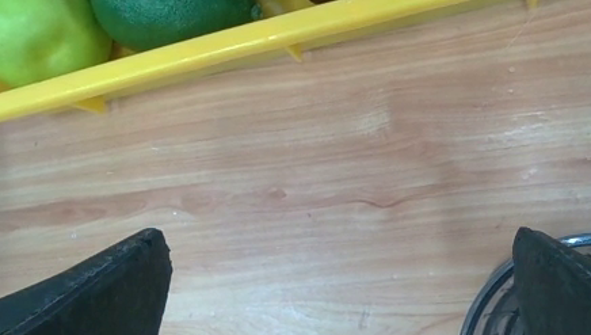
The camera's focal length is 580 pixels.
The photo places the surface at (370,40) at a depth of 320mm.
The surface at (103,162) appears at a camera distance of 363mm.
The surface at (536,292) has a depth from the camera of 126mm.
The distance from the camera to the surface at (407,86) comes out to 312mm.
In this image, the depth of the surface at (576,63) is roughly 287mm.
The estimated depth of the surface at (179,38) from the camera is 295mm.
The distance between the lens and the surface at (468,87) is 302mm.
